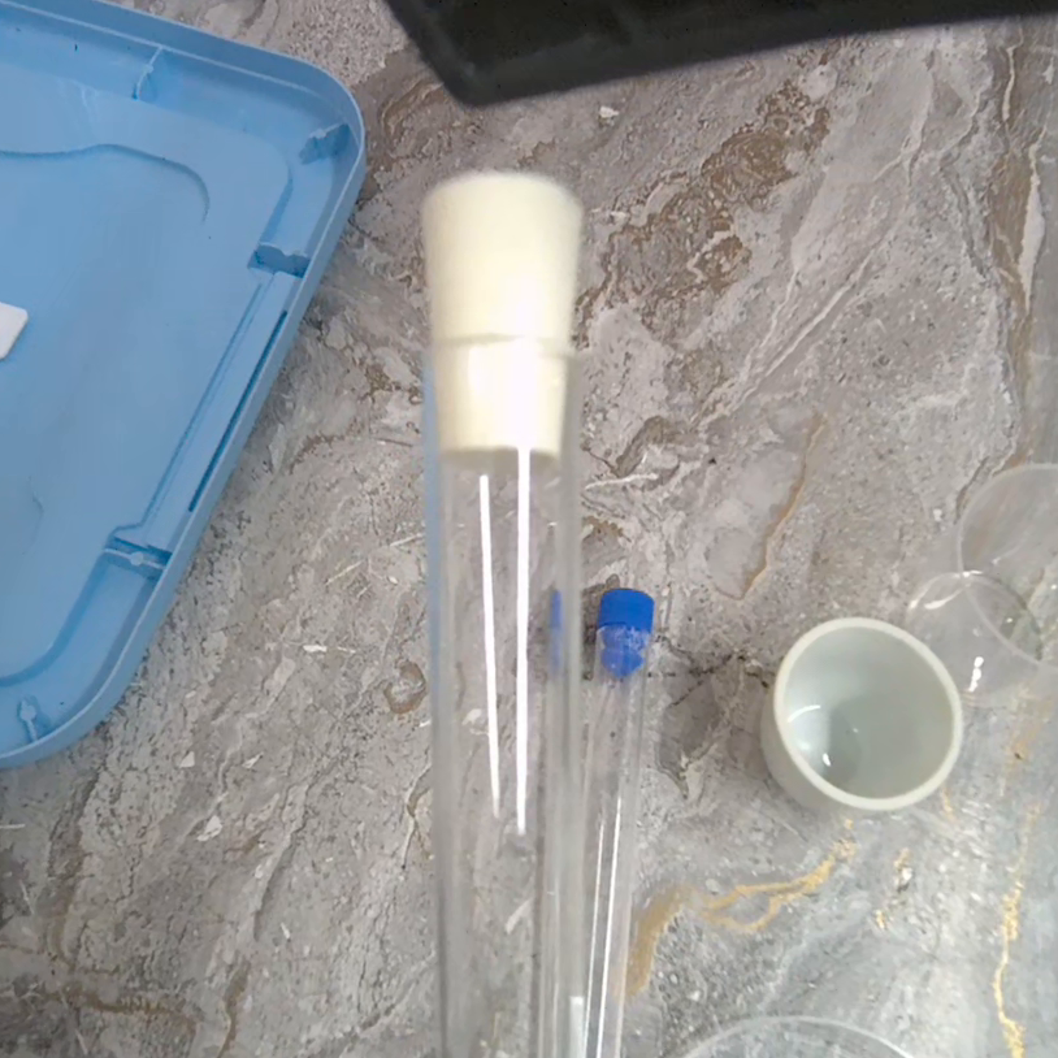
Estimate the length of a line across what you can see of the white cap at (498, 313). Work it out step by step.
Real size ≈ 1.3 cm
Edge pixels: (430, 313), (573, 313)
Size in the image = 573 − 430 = 143 px
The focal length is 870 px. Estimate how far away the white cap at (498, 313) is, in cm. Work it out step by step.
Depth = focal length × real size / size in the image = 870 × 1.3 / 143 = 7.9 cm
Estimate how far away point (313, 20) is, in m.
0.33
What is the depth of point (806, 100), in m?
0.32
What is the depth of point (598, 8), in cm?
7.0
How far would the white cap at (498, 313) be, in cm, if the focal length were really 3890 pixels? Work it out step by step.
Depth = focal length × real size / size in the image = 3890 × 1.3 / 143 = 35.4 cm
